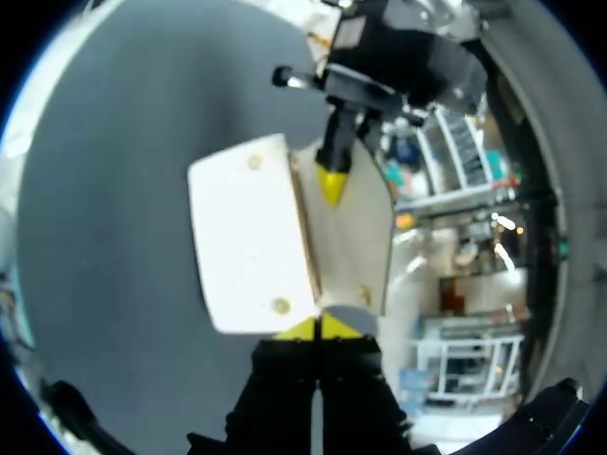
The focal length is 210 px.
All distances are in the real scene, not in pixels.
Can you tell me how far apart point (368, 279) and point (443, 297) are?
15.570 ft

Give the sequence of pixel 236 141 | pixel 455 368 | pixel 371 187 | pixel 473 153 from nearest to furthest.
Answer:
pixel 371 187 < pixel 236 141 < pixel 473 153 < pixel 455 368

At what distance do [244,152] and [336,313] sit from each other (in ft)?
1.128

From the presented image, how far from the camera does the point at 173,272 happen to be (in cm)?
21.5

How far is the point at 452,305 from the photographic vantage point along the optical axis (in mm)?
3396

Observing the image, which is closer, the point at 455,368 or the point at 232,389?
the point at 232,389

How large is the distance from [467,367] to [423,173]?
3.292 metres

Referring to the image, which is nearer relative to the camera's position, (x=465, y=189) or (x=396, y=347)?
(x=465, y=189)

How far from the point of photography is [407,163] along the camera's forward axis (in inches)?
98.95

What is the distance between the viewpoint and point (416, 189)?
7.402ft

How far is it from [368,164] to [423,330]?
3.753 m

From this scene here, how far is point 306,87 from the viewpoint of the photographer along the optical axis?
115mm

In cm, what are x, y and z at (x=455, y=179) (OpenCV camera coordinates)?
(206.2, -69.3, 228.0)

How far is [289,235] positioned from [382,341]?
8.445 feet

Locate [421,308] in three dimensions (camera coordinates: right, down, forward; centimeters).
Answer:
(224.6, 153.5, 333.8)

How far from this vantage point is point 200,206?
22.6cm

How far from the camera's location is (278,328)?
194mm

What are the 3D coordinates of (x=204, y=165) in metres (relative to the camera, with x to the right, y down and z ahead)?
(-0.121, -0.076, 0.230)

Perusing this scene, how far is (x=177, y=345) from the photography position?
192 mm

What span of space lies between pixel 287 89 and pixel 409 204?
2408 millimetres

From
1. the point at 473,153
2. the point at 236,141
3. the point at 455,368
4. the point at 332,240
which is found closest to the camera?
the point at 332,240

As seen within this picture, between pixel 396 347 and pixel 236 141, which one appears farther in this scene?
pixel 396 347

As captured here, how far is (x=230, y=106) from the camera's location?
31.2 cm
